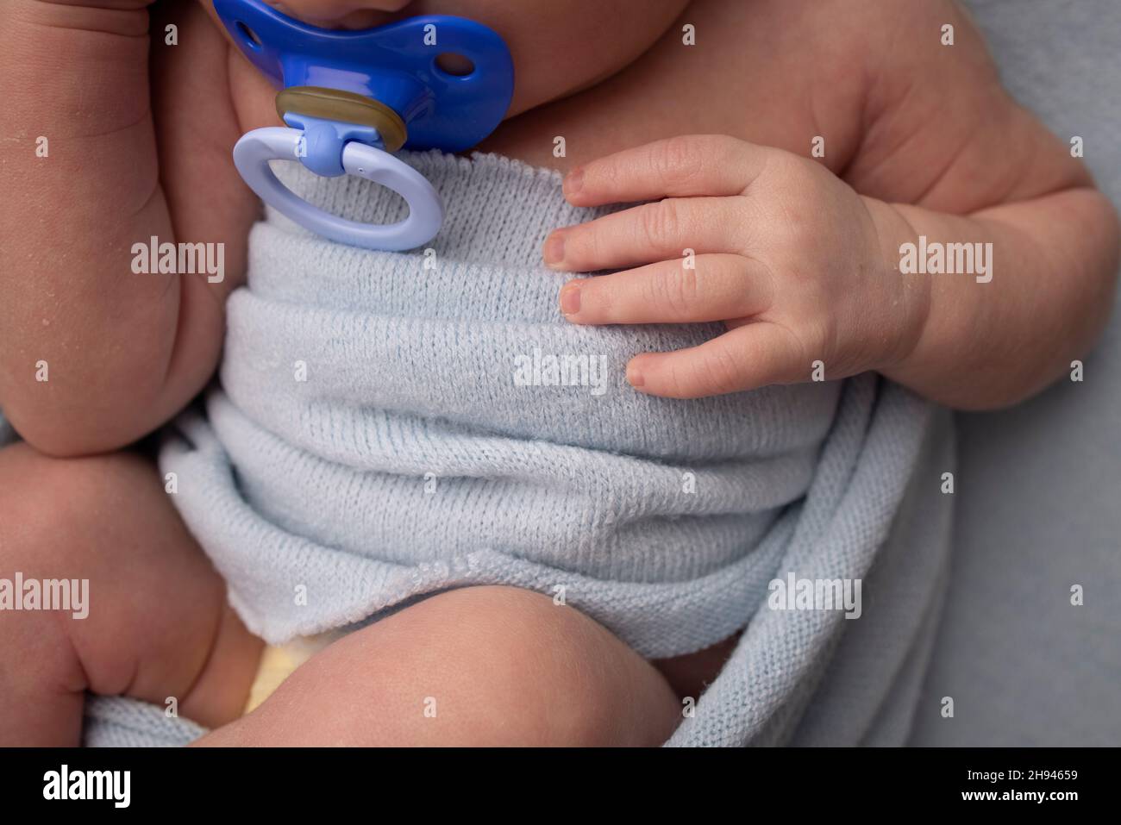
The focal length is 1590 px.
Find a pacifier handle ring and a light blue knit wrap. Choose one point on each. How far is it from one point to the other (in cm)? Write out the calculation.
Pacifier handle ring: at (354, 165), depth ≈ 25.4 cm
Light blue knit wrap: at (511, 469), depth ≈ 27.3 cm
Offset across the image ≈ 5.5 cm
Depth offset = 27.3 - 25.4 = 1.9 cm
Straight-line distance = sqrt(offset across the image^2 + depth offset^2) = sqrt(5.5^2 + 1.9^2) = 5.8 cm
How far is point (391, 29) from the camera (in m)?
0.247
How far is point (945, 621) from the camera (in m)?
0.350
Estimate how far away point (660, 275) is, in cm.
26.3
